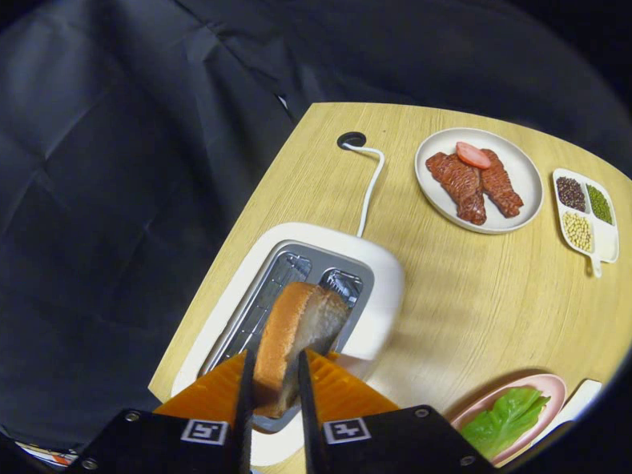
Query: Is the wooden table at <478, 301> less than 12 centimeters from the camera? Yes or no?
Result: no
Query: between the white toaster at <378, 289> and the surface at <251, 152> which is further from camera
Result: the surface at <251, 152>
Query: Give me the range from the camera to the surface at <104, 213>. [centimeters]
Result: 50.0 centimeters
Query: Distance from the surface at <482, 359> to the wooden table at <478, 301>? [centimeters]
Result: 8.0 centimeters
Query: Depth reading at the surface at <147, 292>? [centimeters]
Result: 66.4 centimeters
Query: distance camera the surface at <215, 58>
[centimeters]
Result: 52.4 centimeters
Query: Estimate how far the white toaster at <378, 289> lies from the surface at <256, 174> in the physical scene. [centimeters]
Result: 74.9 centimeters
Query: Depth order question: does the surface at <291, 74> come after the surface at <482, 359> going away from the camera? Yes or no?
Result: yes
